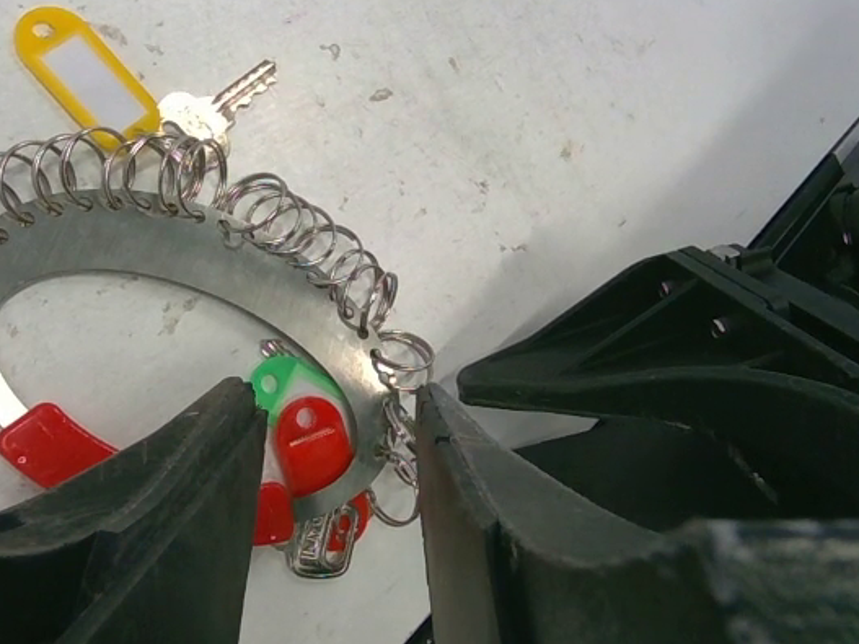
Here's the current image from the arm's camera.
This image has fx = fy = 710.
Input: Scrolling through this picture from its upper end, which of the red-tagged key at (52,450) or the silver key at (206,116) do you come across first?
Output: the silver key
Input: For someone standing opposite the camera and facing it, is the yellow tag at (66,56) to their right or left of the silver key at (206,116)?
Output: right
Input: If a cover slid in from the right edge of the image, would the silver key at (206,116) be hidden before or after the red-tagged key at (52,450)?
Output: before
